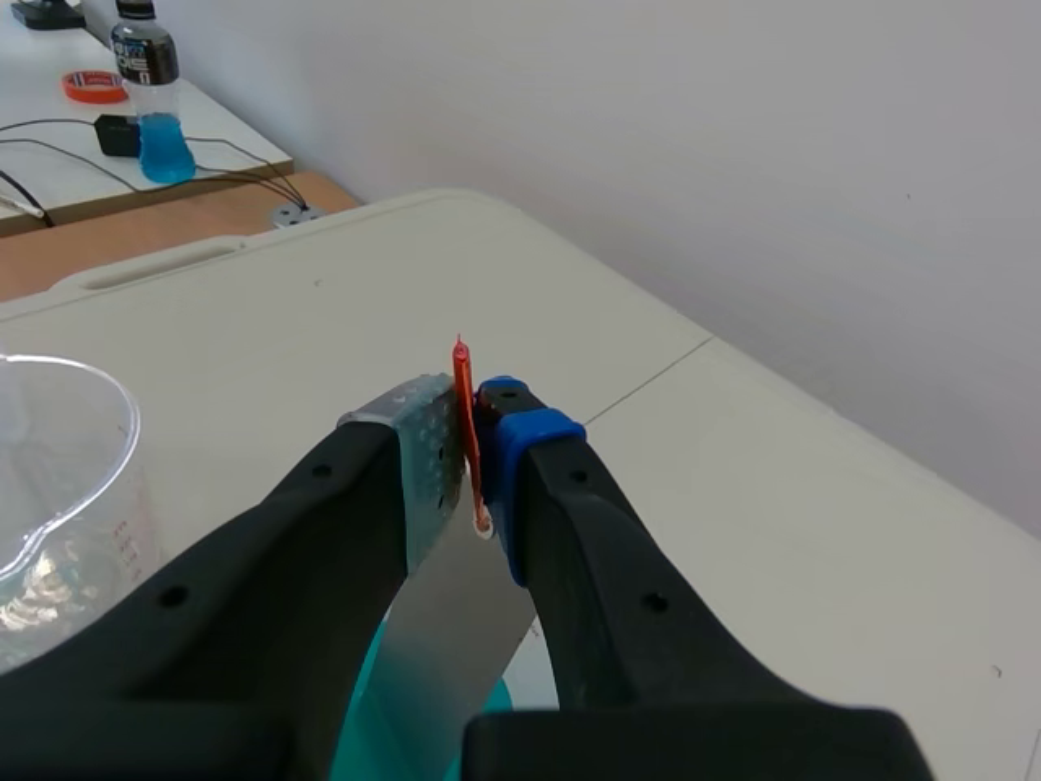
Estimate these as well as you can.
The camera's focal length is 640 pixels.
Tell me the actual length of the blue liquid at (168, 163).
[A] 3.5 in
[B] 1.7 in
Answer:
A
What's the camera's distance to the blue liquid at (168, 163)?
[A] 7.4 in
[B] 3.5 in
[C] 16.0 in
[D] 34.4 in
Answer:
D
